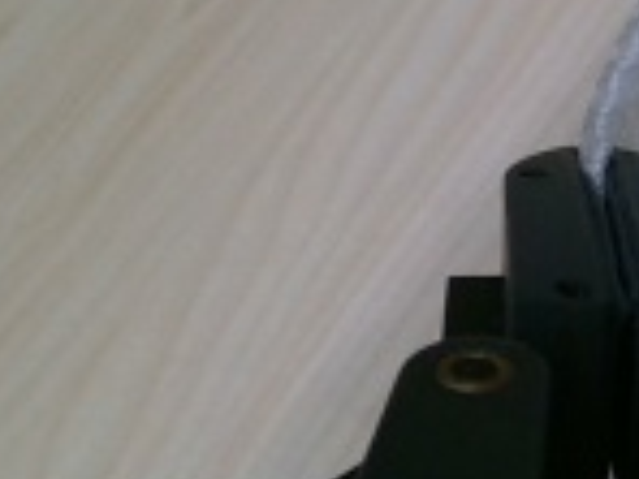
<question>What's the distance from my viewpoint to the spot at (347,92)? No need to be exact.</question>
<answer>0.29 m.</answer>
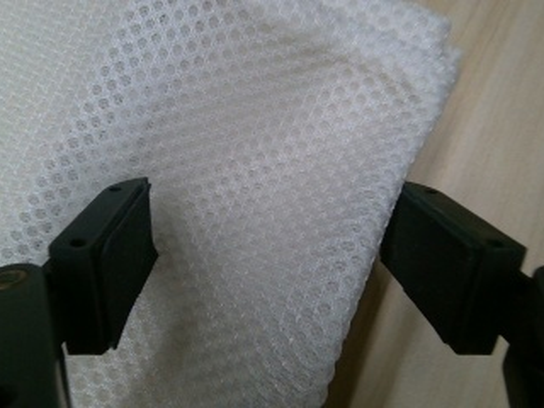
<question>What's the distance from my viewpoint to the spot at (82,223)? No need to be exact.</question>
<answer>0.07 m.</answer>
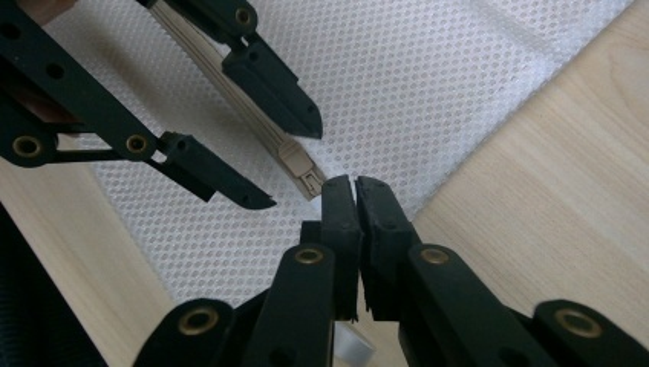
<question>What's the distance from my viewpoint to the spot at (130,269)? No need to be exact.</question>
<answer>0.15 m.</answer>
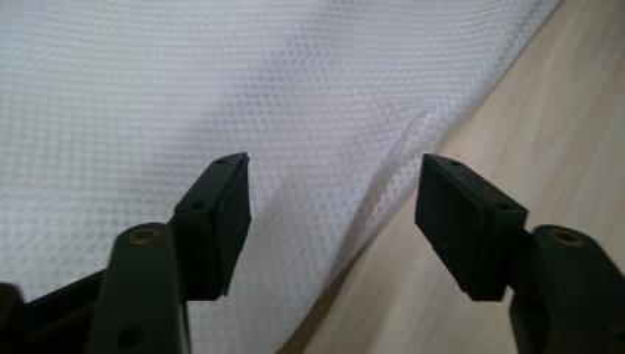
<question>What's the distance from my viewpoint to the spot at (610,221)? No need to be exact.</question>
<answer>0.14 m.</answer>
